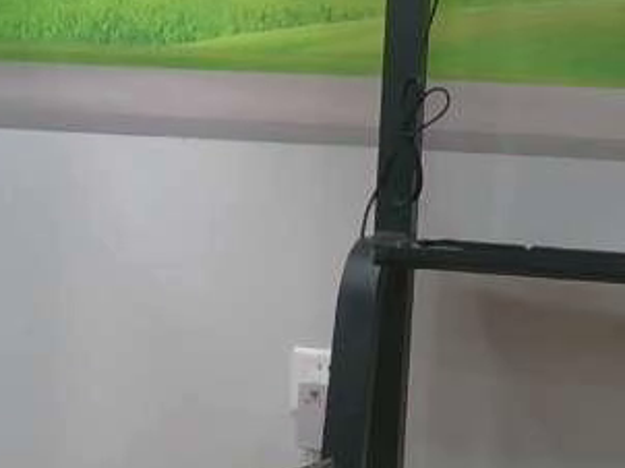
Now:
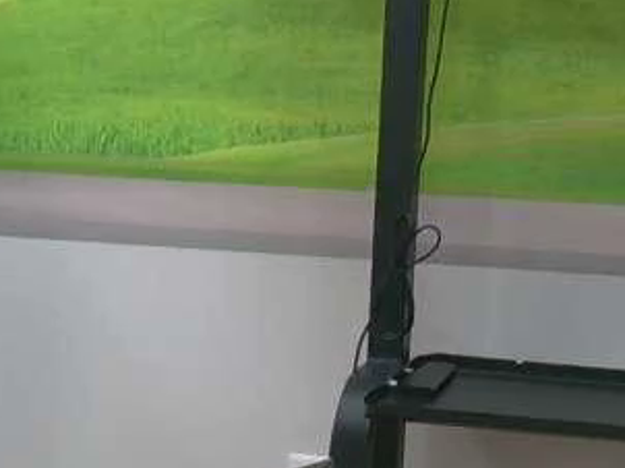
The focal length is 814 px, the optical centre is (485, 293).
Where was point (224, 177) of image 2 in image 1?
[228, 64]
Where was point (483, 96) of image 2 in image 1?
out of view
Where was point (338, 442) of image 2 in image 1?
[342, 306]
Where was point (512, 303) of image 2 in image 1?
[520, 191]
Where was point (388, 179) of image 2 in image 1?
[395, 47]
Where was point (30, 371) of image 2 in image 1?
[30, 267]
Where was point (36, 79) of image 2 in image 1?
out of view
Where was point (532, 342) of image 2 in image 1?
[541, 231]
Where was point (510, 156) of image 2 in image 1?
[518, 39]
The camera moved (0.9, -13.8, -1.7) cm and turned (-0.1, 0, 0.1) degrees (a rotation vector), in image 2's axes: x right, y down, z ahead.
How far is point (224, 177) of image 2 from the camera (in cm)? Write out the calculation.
Match in image 1: (228, 64)
Lens distortion: small
With the camera's turn undone = (228, 64) rotated by (0.1, 0, -0.1) degrees = (227, 63)
Shift in y = 63 - 177 = -114 px
Pixels from centre = 63 - 293 = -230 px
Depth = (focal length × move down - pixels from centre × move ahead) / shift = (814 × (-13.8) - (-230) × (-1.7)) / (-114) = (-11233.2 - 391) / (-114) = -11624.2 / (-114) = 102.0 cm
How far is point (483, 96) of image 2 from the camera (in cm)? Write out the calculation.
Match in image 1: out of view, so can't triangulate
Depth by eye ≈ 97.7 cm
